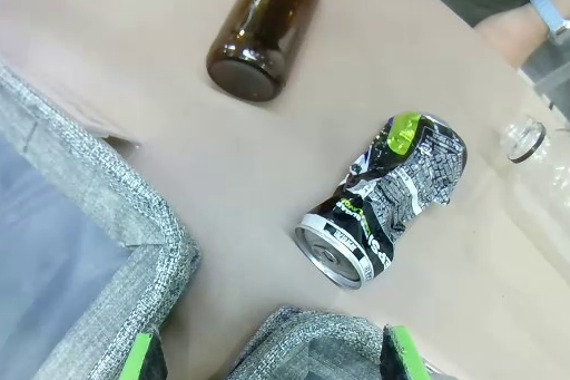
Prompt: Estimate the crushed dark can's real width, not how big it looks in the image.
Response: about 2 inches

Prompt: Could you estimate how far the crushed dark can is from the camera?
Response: about 10 inches

